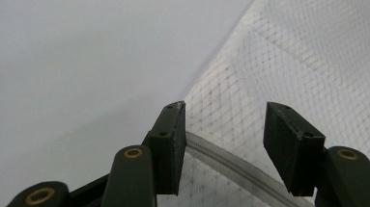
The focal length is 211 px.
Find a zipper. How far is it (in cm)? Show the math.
Pixel: (241, 169)
Endpoints: (247, 191), (260, 170)
Span in the image = √((260 - 247)² + (191 - 170)²) = 25 px
Real span ≈ 1.4 cm
Depth = focal length · real span / span in the image = 211 · 1.4 / 25 = 11.8 cm
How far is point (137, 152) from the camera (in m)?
0.072
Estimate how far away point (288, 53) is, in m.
0.181
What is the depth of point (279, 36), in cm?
18.6
